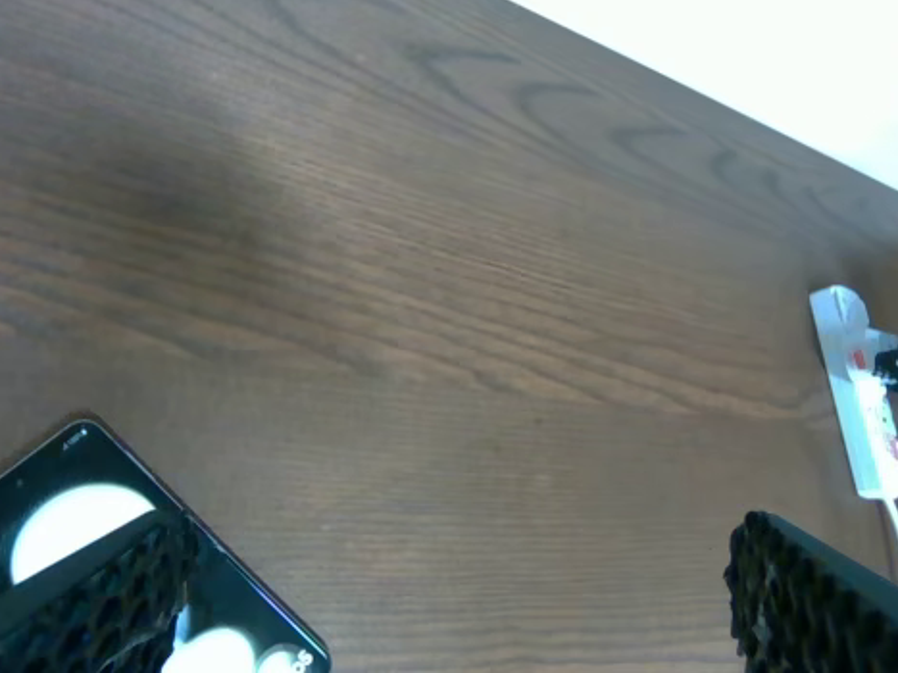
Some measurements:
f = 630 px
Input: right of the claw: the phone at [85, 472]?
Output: No
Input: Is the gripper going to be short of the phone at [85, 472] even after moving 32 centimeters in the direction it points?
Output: No
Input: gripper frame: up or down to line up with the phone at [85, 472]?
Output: Down
